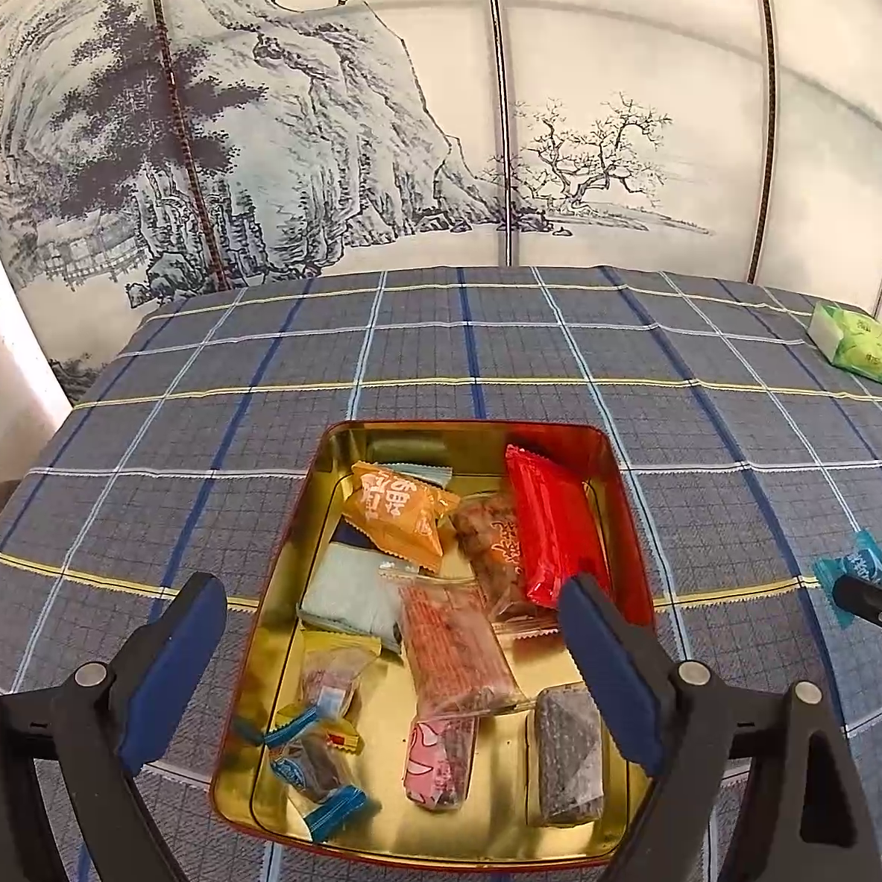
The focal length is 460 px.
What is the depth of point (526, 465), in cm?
26.7
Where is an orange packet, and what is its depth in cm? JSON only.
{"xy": [397, 510], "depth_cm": 23.3}
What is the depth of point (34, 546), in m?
0.30
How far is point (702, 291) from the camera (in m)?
0.52
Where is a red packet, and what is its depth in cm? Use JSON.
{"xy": [558, 530], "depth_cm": 23.2}
